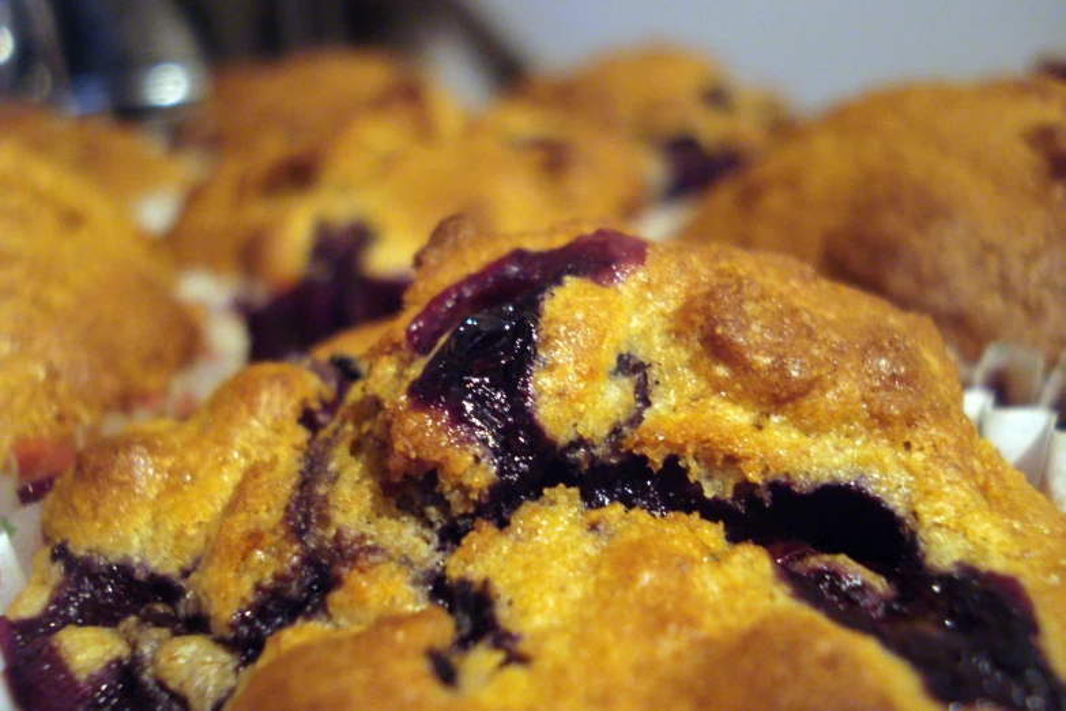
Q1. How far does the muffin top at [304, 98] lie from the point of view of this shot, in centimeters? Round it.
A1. 26 centimeters

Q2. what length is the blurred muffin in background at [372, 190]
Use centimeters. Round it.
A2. 8 centimeters

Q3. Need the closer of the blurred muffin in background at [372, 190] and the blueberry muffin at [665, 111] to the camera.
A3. the blurred muffin in background

